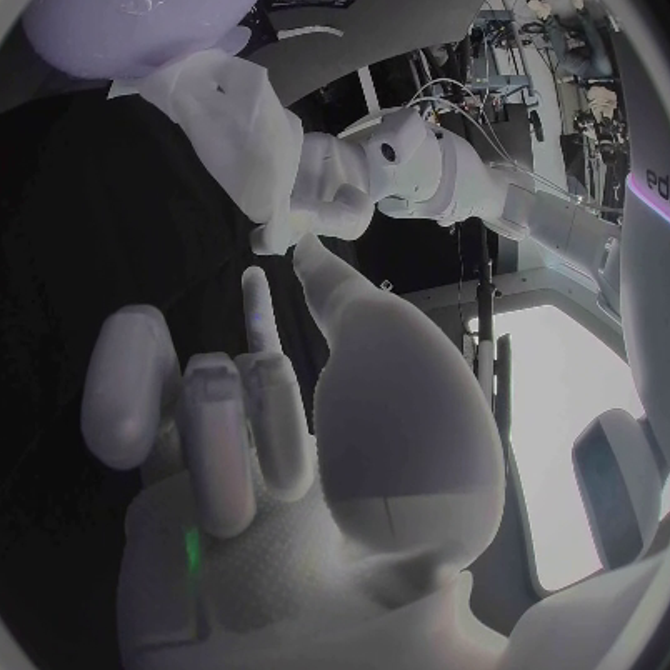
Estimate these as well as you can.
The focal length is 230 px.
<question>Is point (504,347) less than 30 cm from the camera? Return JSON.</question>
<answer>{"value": false}</answer>
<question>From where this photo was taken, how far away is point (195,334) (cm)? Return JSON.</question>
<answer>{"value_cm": 60.7}</answer>
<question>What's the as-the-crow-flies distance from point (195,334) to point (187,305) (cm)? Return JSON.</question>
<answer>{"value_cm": 7.4}</answer>
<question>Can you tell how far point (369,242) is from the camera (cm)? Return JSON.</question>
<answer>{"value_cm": 280.1}</answer>
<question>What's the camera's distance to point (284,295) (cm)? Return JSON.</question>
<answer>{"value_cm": 109.4}</answer>
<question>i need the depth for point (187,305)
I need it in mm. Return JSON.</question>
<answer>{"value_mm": 585}</answer>
